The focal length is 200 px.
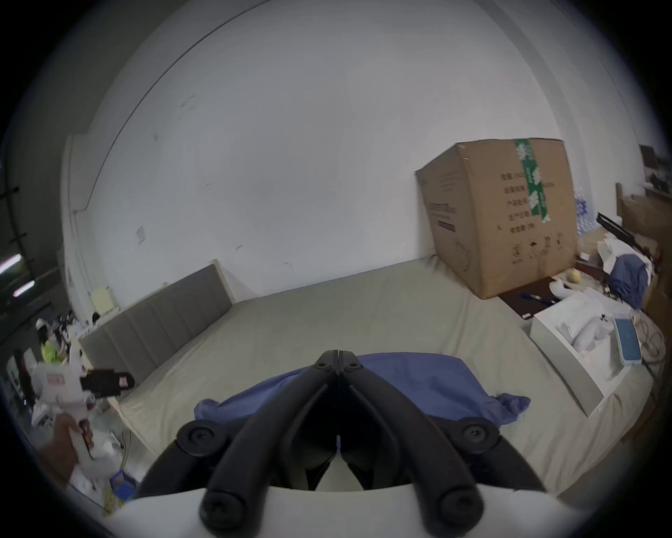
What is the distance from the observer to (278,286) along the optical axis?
53.60 inches

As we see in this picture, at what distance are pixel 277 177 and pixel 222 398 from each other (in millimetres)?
1172

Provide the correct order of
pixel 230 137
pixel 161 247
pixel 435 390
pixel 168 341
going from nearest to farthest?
pixel 435 390
pixel 168 341
pixel 230 137
pixel 161 247

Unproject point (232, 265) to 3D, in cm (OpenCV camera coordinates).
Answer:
(-78.1, -3.1, 137.7)

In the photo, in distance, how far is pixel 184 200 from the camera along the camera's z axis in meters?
1.272

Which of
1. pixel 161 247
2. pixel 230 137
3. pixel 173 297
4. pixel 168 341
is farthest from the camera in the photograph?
pixel 161 247

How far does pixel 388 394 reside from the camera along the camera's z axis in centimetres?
6.6

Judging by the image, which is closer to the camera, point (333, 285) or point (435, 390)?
point (435, 390)

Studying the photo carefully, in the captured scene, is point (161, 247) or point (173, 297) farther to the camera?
point (161, 247)

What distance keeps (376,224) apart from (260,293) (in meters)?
0.951

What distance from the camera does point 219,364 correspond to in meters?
0.637

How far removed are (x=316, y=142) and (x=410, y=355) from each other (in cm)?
115.8

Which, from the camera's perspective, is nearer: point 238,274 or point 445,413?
point 445,413

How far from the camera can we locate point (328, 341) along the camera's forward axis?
2.048 feet

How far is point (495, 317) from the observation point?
43.9cm

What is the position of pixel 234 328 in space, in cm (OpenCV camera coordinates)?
(-54.3, 31.7, 95.4)

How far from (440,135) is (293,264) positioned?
123.1 centimetres

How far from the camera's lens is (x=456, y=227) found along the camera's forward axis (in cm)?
65.4

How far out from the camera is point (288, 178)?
111.6 cm

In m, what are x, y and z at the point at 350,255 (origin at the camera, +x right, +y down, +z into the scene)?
(0.090, -0.087, 1.205)

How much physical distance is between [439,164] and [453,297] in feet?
1.606

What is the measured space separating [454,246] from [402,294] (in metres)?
0.301

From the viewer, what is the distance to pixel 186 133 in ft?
3.559
